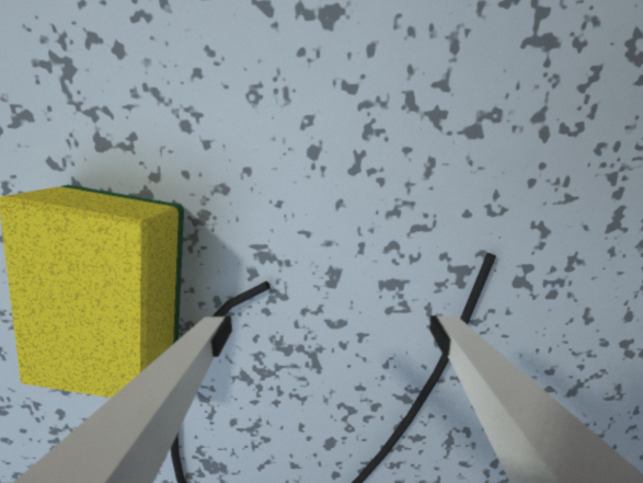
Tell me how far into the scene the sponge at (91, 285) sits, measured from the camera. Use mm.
163 mm
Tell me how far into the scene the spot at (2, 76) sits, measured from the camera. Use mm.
177 mm
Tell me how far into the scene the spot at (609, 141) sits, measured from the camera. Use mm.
170 mm
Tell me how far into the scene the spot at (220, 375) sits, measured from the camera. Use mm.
222 mm
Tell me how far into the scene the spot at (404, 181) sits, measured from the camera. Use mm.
181 mm
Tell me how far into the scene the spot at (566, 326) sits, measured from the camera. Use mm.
200 mm
